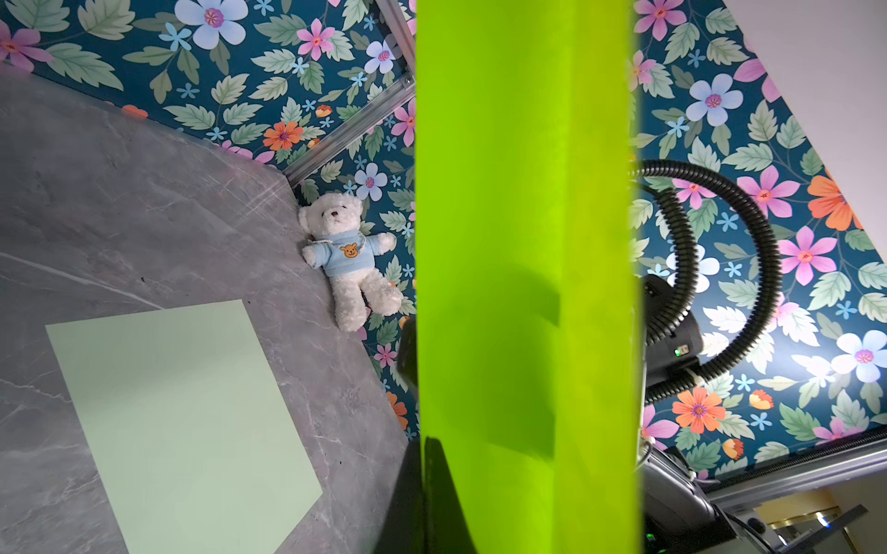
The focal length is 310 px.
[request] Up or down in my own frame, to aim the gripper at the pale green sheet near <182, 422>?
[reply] down
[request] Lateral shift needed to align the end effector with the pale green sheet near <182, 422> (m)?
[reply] 0.275 left
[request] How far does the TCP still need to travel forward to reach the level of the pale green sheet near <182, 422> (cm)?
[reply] 17.9
